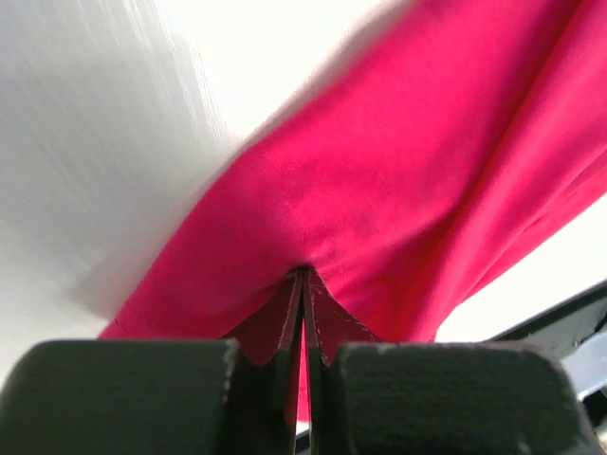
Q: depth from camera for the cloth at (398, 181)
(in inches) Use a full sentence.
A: The distance between the lens and the cloth at (398, 181) is 5.0 in.
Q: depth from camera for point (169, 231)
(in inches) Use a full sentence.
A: The distance between the lens and point (169, 231) is 4.3 in.
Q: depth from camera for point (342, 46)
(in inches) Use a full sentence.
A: The distance between the lens and point (342, 46) is 3.7 in.
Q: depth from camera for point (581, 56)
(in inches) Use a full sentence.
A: The distance between the lens and point (581, 56) is 4.4 in.
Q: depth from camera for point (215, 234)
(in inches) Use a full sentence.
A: The distance between the lens and point (215, 234) is 4.6 in.
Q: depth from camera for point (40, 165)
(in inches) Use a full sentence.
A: The distance between the lens and point (40, 165) is 3.3 in.
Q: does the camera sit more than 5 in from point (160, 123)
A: No.
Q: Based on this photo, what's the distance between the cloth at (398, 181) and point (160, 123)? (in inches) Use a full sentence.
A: In the real scene, the cloth at (398, 181) and point (160, 123) are separated by 3.1 in, point to point.
